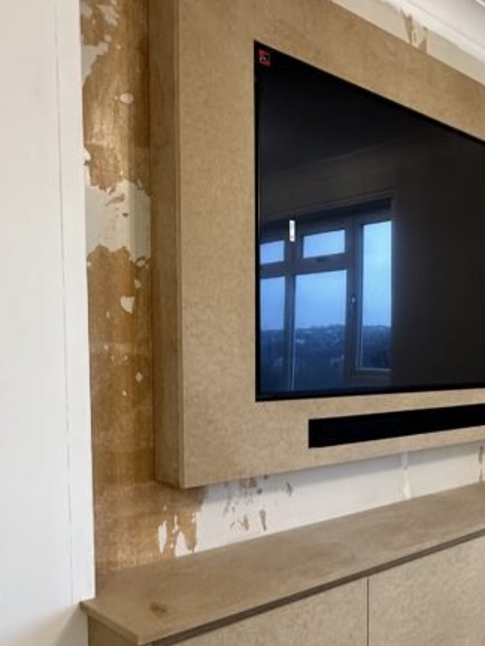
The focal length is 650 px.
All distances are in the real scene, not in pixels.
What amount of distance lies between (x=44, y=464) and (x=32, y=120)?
2.32 feet

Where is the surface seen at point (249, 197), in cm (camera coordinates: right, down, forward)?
(4, -31, 177)

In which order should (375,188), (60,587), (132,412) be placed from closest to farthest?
(60,587), (132,412), (375,188)

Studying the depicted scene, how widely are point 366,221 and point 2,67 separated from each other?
103 cm

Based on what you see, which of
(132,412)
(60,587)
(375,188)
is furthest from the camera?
(375,188)

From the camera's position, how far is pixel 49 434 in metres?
1.47

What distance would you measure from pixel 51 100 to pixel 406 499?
1.70 metres

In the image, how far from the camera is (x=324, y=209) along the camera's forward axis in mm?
1934

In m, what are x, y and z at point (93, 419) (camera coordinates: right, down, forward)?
(-0.35, 0.25, 1.67)

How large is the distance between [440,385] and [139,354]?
44.5 inches

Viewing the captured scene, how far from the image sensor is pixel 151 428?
1.75m

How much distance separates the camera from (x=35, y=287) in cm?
148

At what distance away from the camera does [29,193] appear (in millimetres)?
1479

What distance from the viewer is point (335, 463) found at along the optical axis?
1.98 m

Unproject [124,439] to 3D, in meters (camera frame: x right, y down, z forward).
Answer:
(-0.28, 0.31, 1.71)

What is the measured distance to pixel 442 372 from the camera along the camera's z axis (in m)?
2.29

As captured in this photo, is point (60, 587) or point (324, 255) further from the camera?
point (324, 255)

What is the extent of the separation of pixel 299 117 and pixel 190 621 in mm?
1353

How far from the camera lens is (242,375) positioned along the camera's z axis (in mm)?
1736

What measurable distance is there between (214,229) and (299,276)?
11.3 inches

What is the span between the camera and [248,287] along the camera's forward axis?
1750 mm

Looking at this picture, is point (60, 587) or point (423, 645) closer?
point (60, 587)
